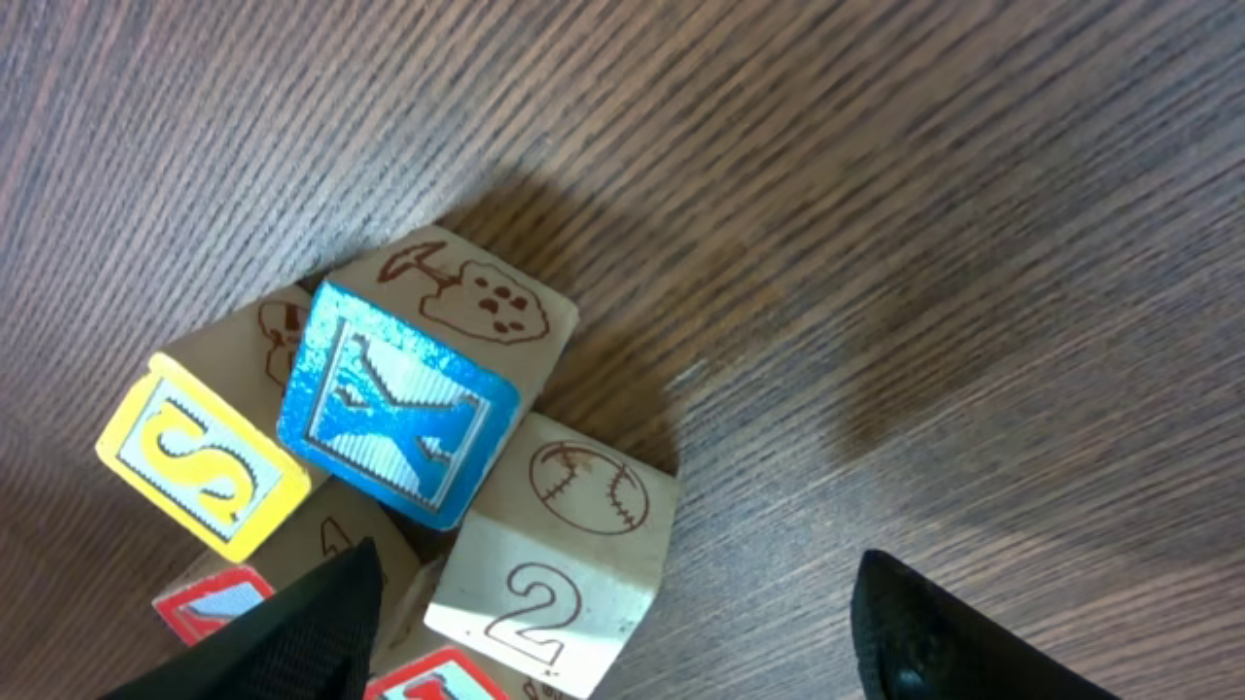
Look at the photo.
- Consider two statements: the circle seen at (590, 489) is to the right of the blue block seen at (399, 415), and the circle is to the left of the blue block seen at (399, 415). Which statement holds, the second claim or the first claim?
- The first claim
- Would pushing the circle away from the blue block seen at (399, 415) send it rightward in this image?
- Yes
